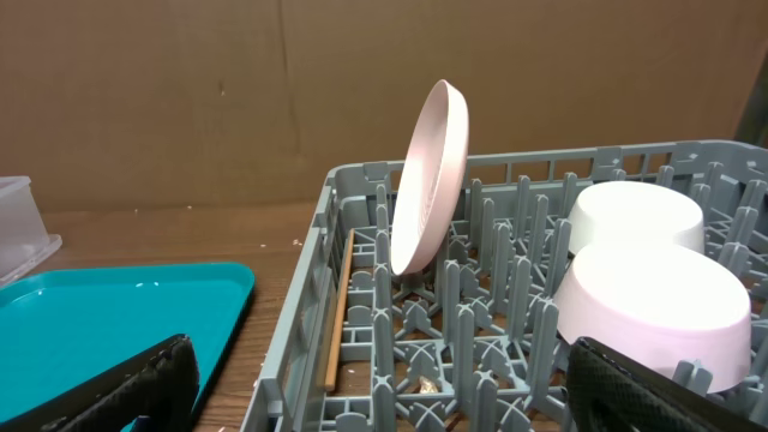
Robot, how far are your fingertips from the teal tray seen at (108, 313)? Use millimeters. 429 millimetres
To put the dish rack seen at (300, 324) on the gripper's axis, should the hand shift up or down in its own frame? Down
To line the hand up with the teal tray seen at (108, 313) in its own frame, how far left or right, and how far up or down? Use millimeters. 288 millimetres left, then 193 millimetres down
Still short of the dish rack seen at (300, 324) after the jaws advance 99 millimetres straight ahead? Yes
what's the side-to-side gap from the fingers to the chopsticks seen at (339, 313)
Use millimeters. 39 millimetres left
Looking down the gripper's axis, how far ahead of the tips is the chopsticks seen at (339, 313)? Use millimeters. 211 millimetres
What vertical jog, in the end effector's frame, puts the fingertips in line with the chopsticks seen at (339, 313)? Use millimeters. 157 millimetres down
